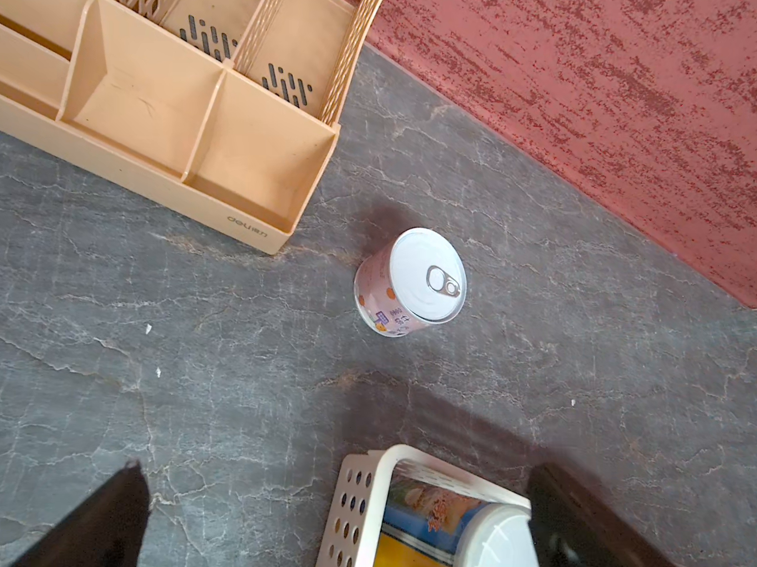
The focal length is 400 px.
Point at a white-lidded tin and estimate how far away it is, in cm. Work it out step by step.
Location: (410, 281)
Endpoints: (355, 299), (462, 264)
Apparent size = √((462 − 355)² + (299 − 264)²) = 113 px
Real size ≈ 9.5 cm
Distance from the camera = focal length × real size ÷ apparent size = 400 × 9.5 ÷ 113 = 33.6 cm
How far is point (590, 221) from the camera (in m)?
0.547
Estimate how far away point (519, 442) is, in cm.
38.4
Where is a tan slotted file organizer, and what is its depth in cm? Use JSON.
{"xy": [174, 78], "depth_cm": 26.8}
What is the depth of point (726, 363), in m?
0.584
